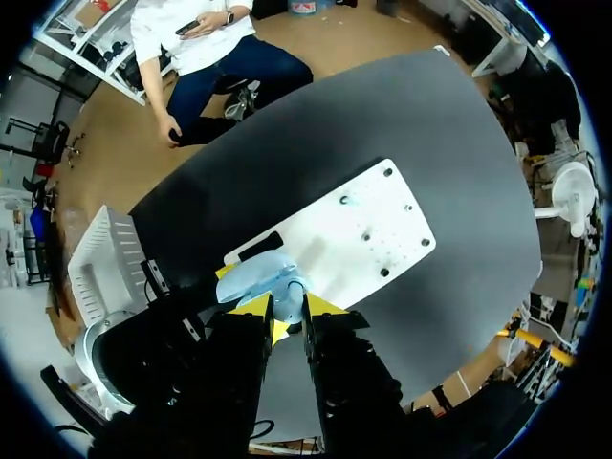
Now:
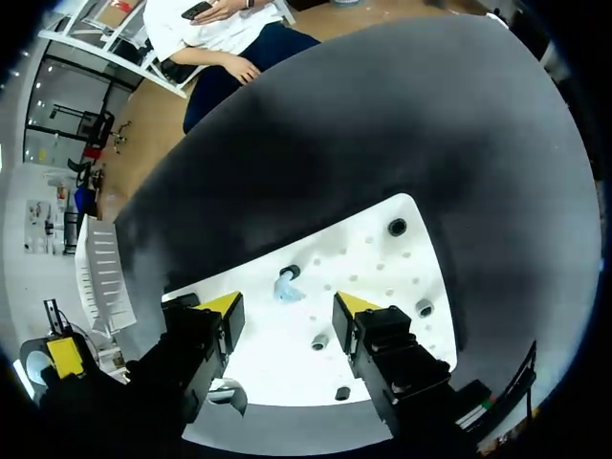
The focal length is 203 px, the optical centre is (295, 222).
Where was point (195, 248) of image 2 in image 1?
[261, 205]
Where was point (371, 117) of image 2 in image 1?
[366, 124]
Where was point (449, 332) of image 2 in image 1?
[424, 222]
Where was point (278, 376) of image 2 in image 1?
[341, 277]
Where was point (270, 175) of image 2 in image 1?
[317, 153]
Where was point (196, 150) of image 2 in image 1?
[250, 138]
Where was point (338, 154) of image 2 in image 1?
[353, 142]
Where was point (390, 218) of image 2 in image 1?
[383, 170]
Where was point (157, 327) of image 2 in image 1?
hidden
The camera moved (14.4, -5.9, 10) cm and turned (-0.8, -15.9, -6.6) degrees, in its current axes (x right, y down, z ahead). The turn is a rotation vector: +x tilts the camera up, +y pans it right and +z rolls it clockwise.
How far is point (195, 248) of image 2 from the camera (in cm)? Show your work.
Same point in image 1: (261, 205)
Lens distortion: too large to triangulate
Estimated depth: about 19.9 cm
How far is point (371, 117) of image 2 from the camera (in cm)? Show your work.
Same point in image 1: (366, 124)
Lens distortion: too large to triangulate
Estimated depth: about 13.8 cm
